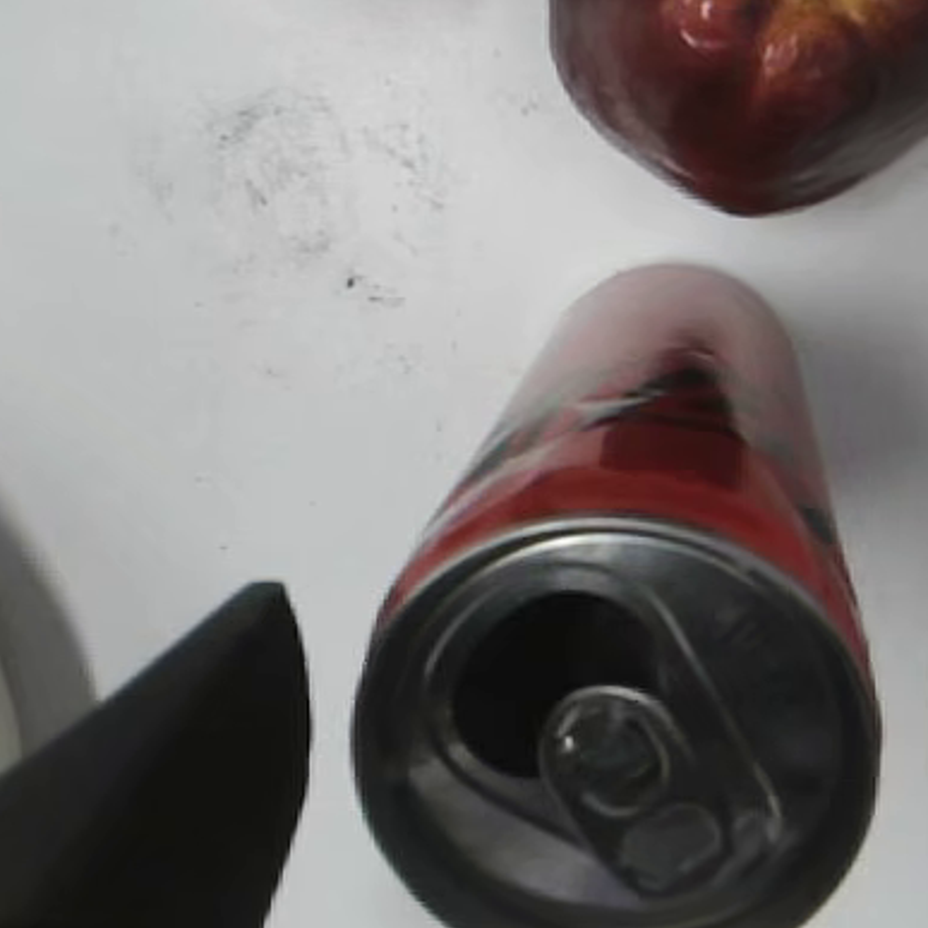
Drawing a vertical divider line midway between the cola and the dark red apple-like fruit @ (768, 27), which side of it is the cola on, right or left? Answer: left
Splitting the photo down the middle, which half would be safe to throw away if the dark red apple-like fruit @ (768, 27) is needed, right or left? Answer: left
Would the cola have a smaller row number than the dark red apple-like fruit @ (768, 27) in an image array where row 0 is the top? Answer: no
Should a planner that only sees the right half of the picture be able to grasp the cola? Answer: yes
